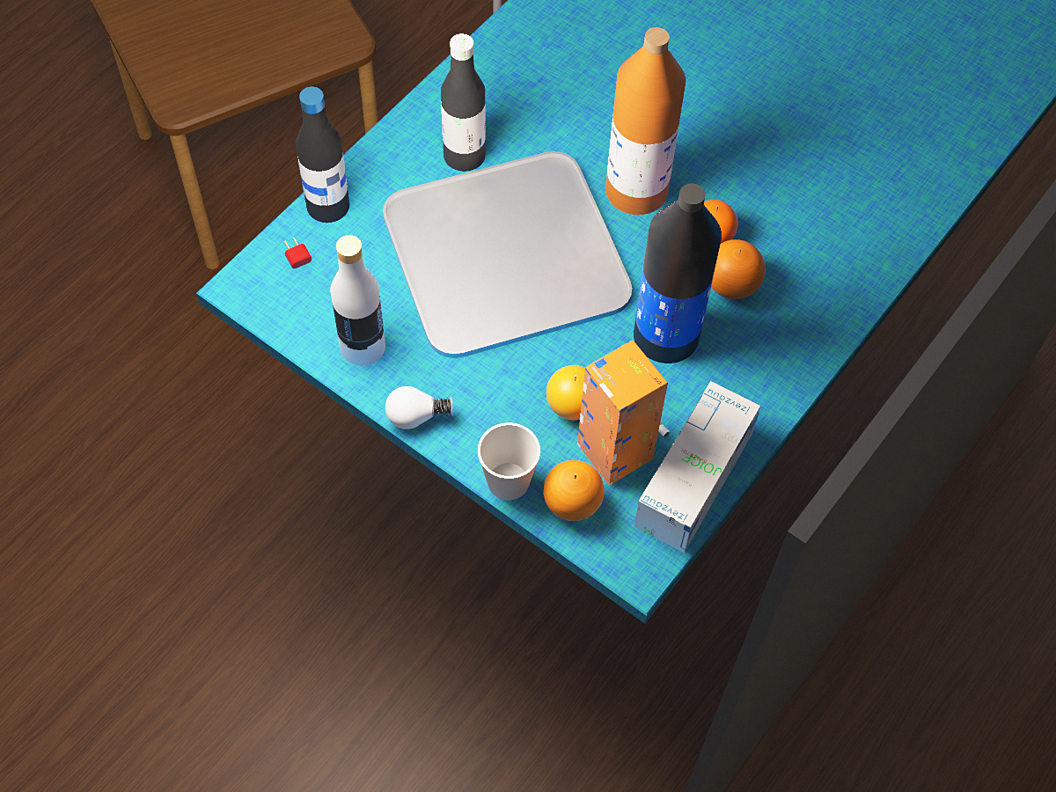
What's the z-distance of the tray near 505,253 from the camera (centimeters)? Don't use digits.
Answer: two hundred thirteen centimetres
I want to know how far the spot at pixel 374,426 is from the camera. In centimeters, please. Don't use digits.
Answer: two hundred two centimetres
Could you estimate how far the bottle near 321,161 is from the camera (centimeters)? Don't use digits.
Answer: two hundred four centimetres
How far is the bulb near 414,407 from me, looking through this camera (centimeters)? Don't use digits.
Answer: one hundred ninety-six centimetres
